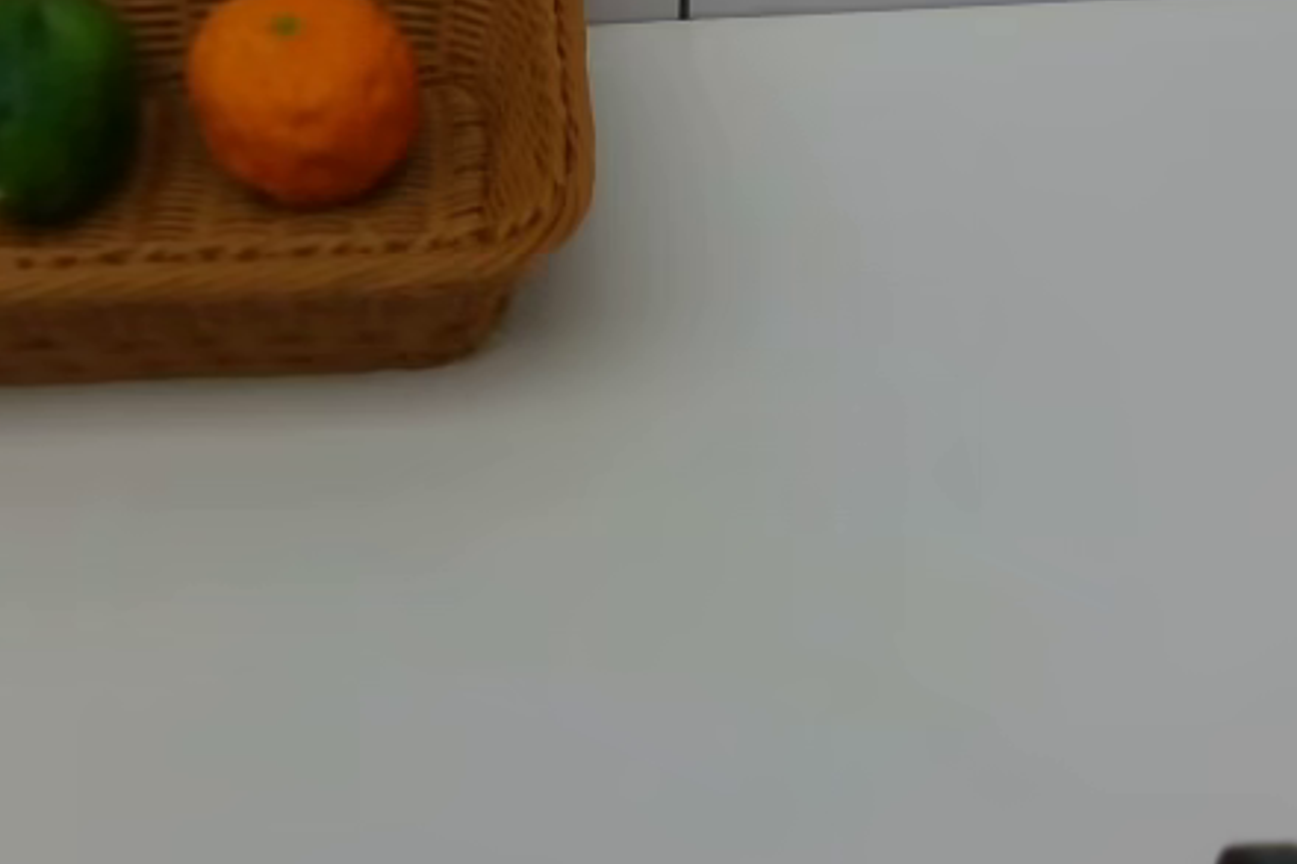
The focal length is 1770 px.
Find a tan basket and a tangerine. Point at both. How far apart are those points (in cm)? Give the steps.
Tan basket: pixel (110, 314), depth ≈ 50.7 cm
Tangerine: pixel (305, 86), depth ≈ 55.0 cm
Gap in the image plane ≈ 9.0 cm
Depth gap = 55.0 - 50.7 = 4.3 cm
Distance = √(gap in the image plane² + depth gap²) = √(9.0² + 4.3²) = 10.0 cm
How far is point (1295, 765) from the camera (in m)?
0.440
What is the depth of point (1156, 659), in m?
0.465
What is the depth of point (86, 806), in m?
0.448
